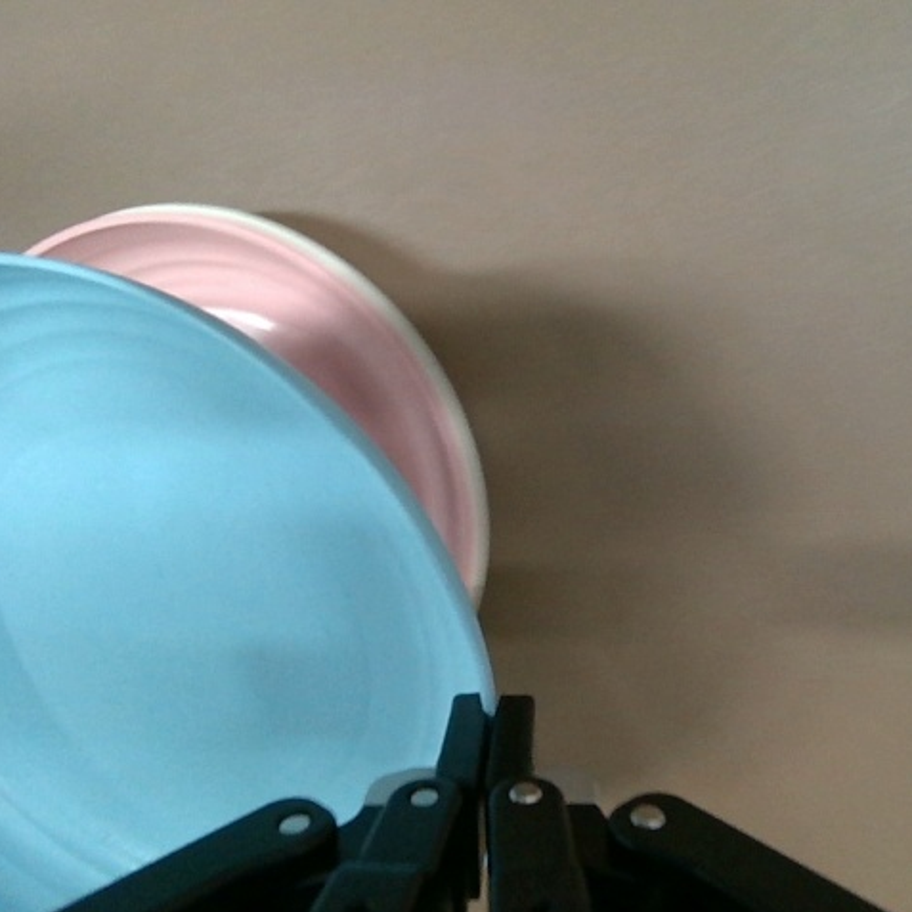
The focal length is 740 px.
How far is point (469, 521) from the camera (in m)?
0.23
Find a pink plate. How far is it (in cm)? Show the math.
Position in the image: (339, 345)
Edge pixels: (125, 210), (485, 491)
Size in the image = √((485 − 125)² + (491 − 210)²) = 457 px
Physical size ≈ 14.1 cm
Distance = focal length × physical size ÷ size in the image = 740 × 14.1 ÷ 457 = 22.8 cm
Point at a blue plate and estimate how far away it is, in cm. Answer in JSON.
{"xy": [178, 595], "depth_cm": 18.3}
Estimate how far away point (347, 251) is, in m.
0.24
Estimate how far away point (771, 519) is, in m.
0.24
